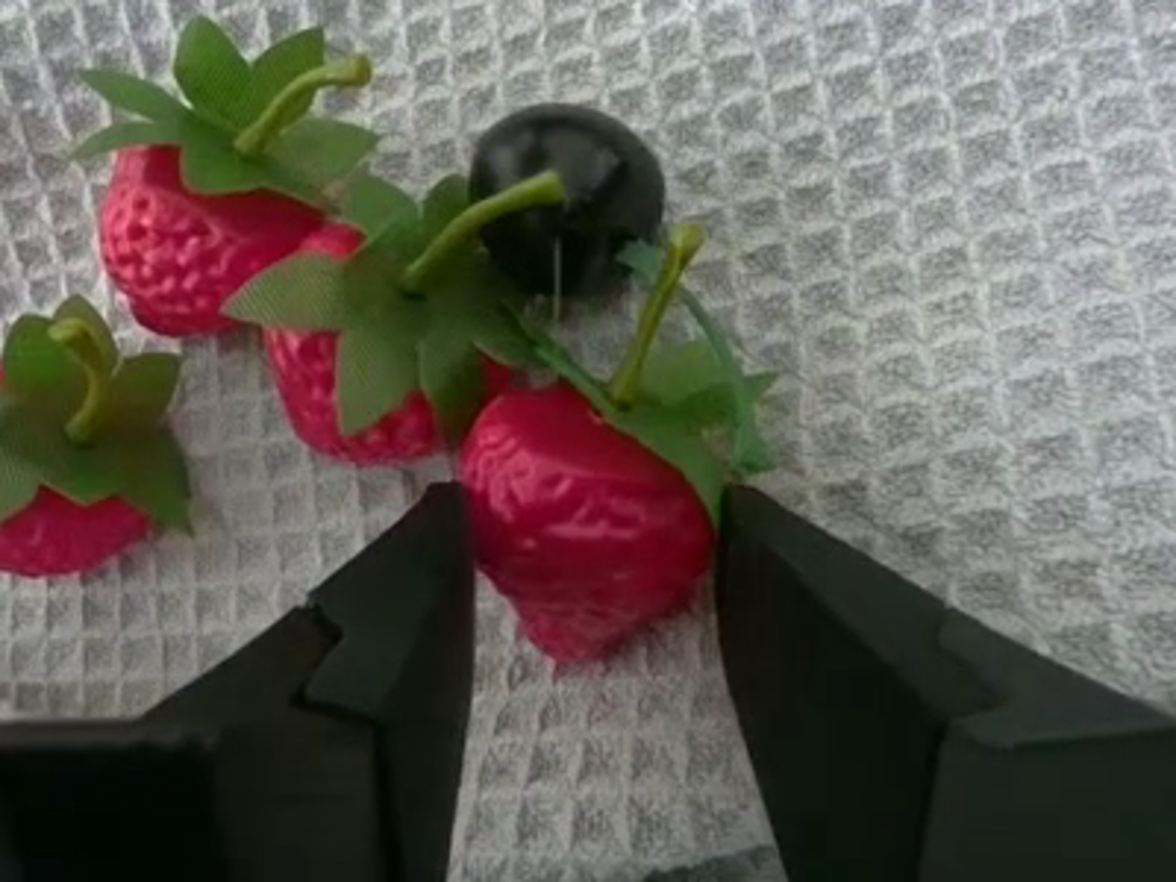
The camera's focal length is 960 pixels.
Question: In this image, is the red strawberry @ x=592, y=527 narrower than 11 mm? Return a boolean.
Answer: False

